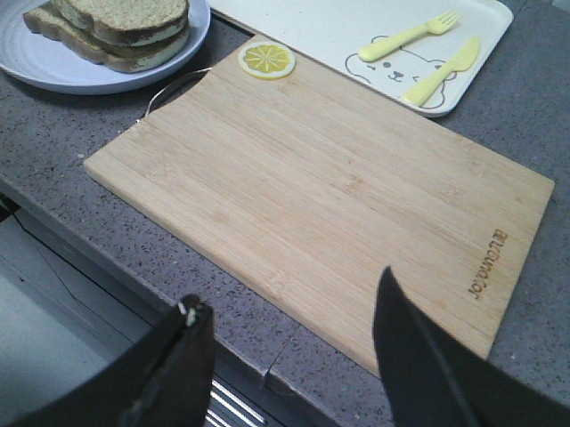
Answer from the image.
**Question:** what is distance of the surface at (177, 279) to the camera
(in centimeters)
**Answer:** Approximately 32.0 centimeters

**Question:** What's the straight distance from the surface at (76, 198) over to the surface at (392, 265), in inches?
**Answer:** Approximately 9.9 inches

